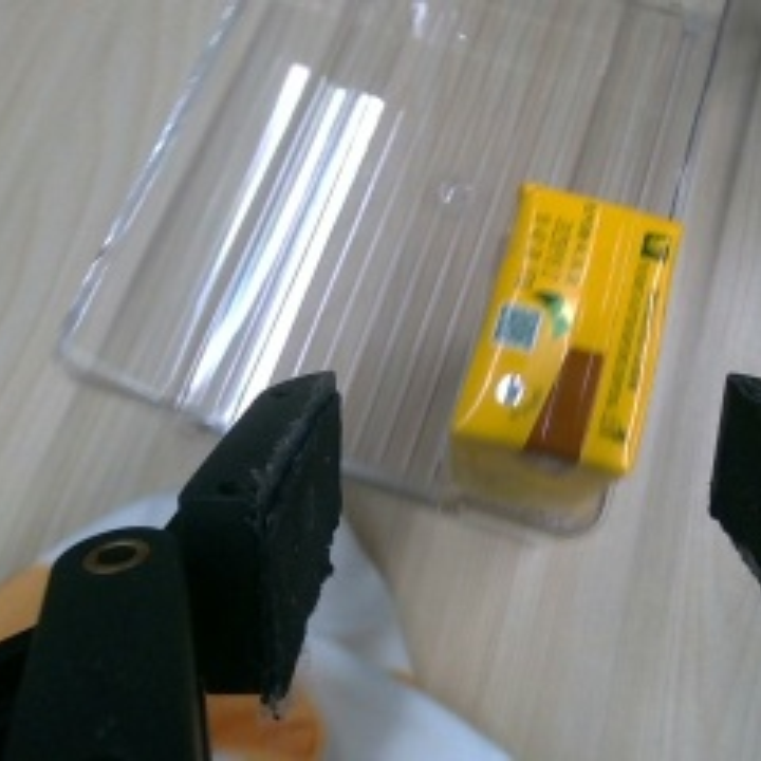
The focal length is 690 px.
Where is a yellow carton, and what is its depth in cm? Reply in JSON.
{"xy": [550, 407], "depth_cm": 14.9}
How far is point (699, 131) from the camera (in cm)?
30.5
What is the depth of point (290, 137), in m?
0.297
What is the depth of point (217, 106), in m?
0.300
